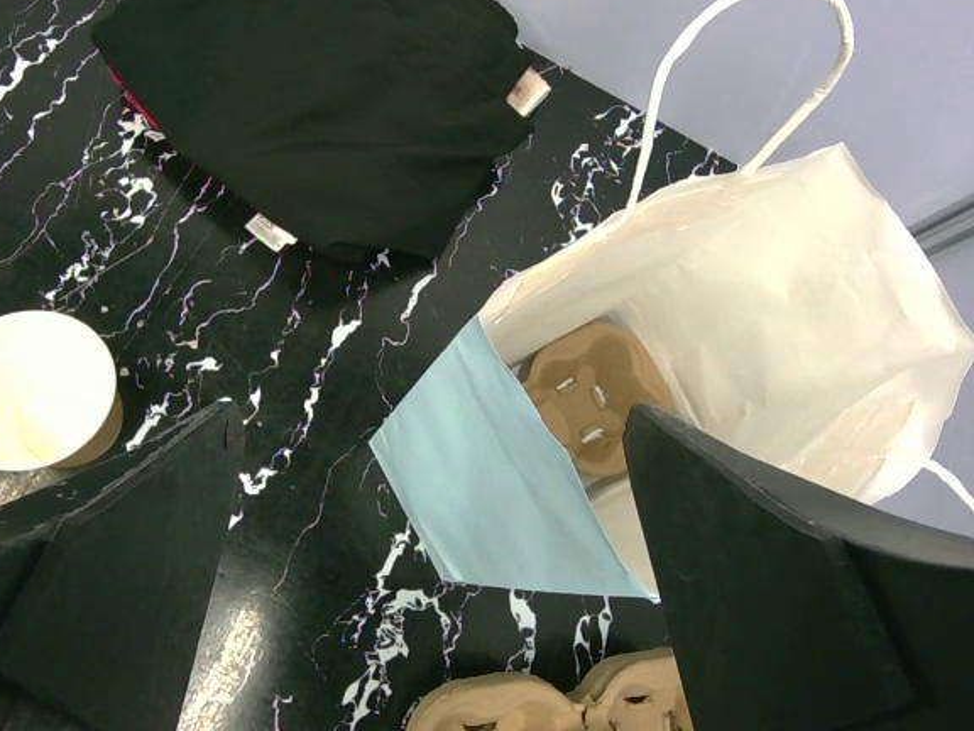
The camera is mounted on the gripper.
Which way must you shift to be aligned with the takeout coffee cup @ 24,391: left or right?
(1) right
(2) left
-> 2
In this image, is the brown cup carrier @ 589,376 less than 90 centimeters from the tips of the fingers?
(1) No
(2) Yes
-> 2
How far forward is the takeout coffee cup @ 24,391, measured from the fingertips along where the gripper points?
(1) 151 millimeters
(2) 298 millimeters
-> 1
